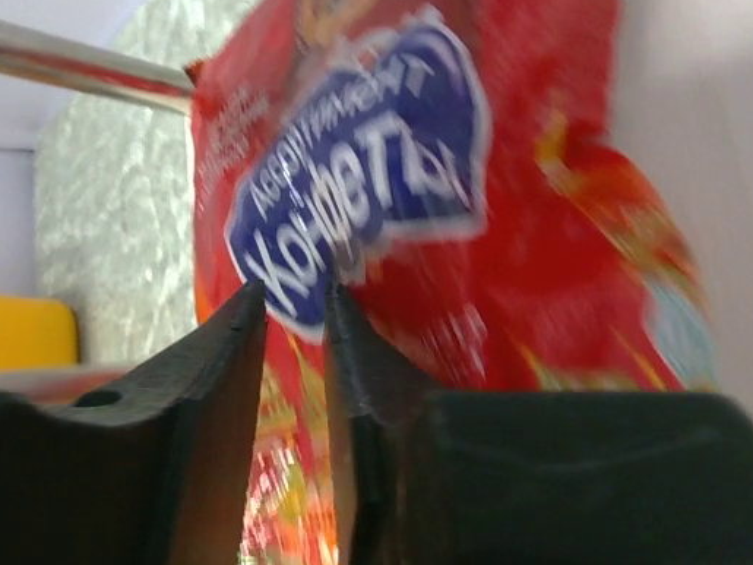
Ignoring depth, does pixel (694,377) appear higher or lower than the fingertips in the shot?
Lower

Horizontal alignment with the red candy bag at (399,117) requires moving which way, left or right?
Right

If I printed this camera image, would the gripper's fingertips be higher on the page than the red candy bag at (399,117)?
No

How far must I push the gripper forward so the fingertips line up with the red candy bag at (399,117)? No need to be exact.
About 3 centimeters

